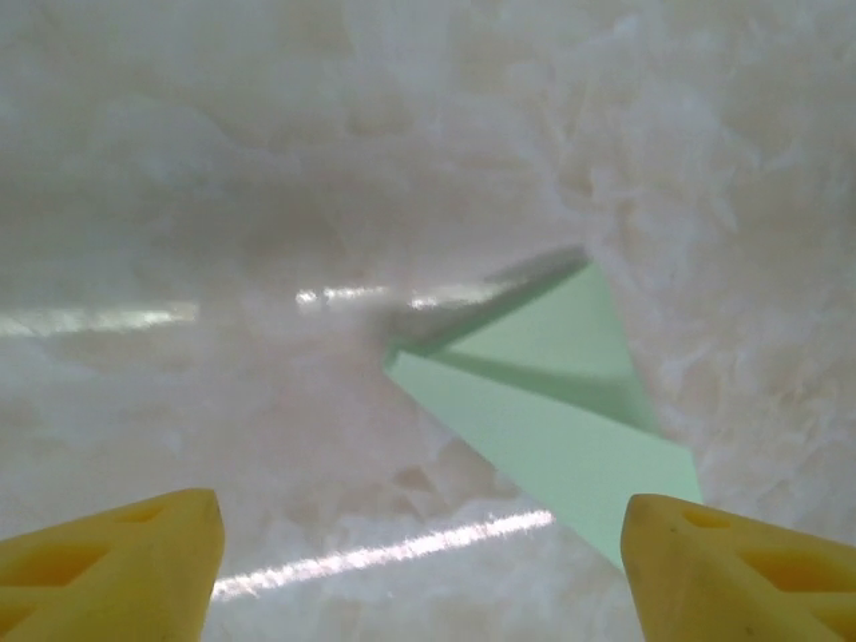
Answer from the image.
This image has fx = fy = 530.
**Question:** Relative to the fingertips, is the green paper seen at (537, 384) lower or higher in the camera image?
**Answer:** Higher.

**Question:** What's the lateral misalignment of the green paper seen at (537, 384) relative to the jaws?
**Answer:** Right 4 cm.

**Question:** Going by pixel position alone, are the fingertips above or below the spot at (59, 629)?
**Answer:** Above.

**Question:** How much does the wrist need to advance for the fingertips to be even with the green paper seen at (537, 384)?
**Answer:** 9 cm.

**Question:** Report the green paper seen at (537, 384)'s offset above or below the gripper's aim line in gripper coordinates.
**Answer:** Down 3 cm.

